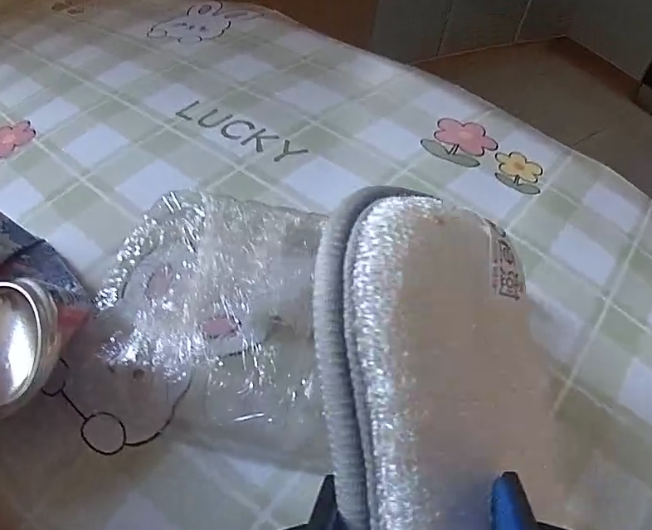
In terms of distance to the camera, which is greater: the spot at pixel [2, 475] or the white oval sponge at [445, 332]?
spot at pixel [2, 475]
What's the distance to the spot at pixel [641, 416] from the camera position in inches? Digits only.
7.4
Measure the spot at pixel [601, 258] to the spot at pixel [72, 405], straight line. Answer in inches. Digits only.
10.5
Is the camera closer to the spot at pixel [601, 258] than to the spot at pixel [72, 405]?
No
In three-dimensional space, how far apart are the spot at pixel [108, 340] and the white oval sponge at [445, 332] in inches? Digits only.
4.8
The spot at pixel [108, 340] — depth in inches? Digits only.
6.8
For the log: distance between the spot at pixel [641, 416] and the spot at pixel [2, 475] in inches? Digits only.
10.6
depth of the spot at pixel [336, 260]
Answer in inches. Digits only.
4.6
